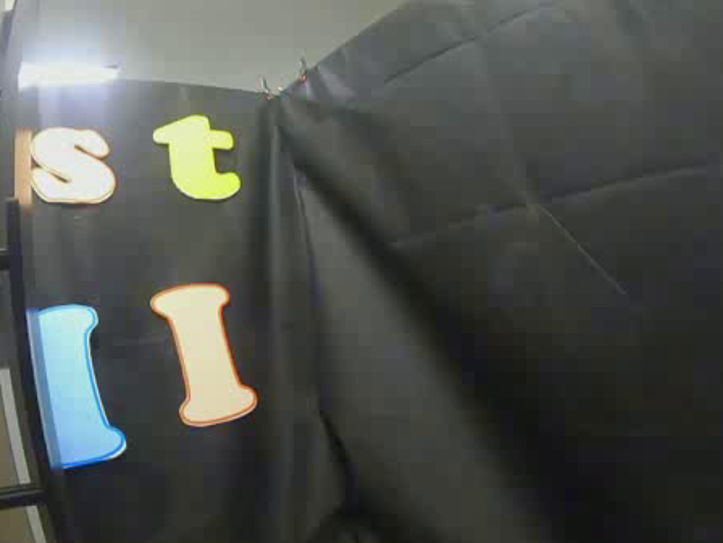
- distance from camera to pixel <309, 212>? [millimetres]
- about 1191 mm
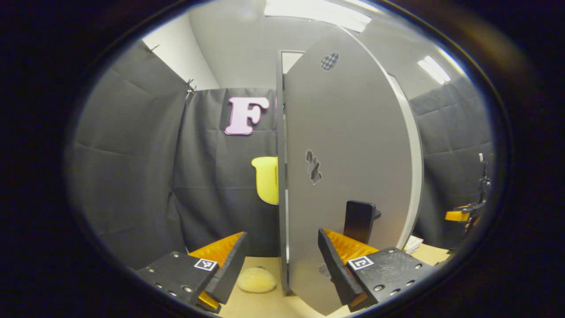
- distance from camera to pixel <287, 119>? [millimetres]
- about 360 mm
